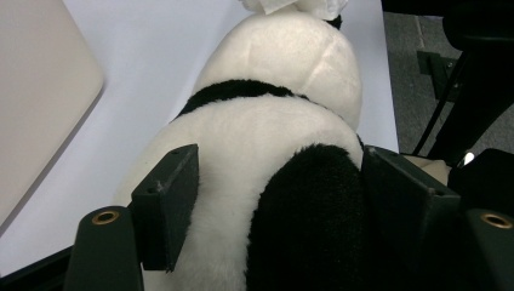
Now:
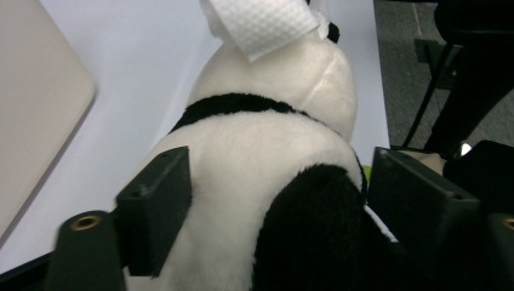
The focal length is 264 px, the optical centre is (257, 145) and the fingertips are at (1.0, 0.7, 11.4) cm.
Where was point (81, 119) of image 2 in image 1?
[88, 111]
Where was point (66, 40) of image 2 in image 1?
[80, 30]
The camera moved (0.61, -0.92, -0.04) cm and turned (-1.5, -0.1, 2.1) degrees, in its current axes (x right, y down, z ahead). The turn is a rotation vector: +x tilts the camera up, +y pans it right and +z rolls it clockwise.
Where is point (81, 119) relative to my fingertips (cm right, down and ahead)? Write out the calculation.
Match in image 1: (88, 111)
Lens distortion: small
With the camera's turn undone = (88, 111) rotated by (1.5, 0.1, -2.1) degrees = (87, 110)
Parallax in y = 110 - 119 = -9 px, too small to triangulate
Estimated depth ≈ 28.2 cm
Right of the camera = (x - centre x) × depth / focal length = (81 - 257) × 28.2 / 264 = -18.8 cm
Down from the camera = (y - centre y) × depth / focal length = (119 - 145) × 28.2 / 264 = -2.8 cm
Offset = (right, down, depth) - fingertips = (-18.8, -2.8, 28.2) - (1.0, 0.7, 11.4) = (-19.8, -3.5, 16.8) cm
Would closing now pinch that exact spot? no
